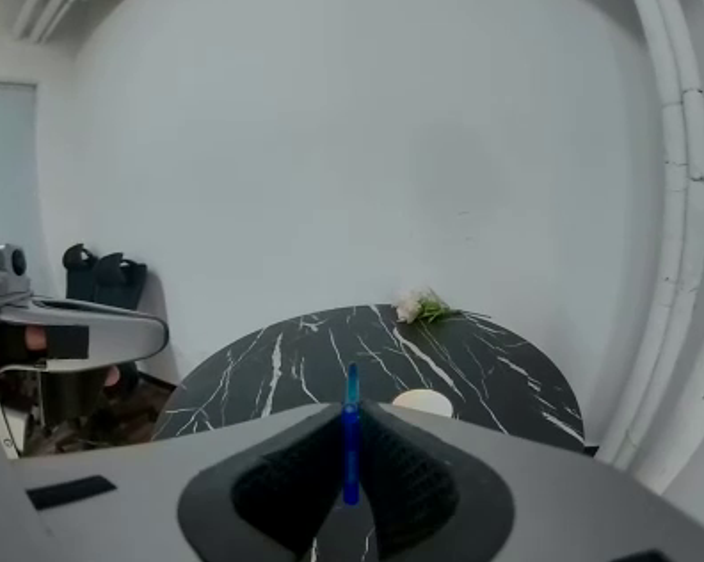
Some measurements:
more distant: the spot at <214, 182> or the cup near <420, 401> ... The spot at <214, 182>
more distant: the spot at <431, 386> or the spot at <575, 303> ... The spot at <575, 303>
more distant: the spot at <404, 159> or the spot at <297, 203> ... The spot at <297, 203>
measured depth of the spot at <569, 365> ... 80.1 centimetres
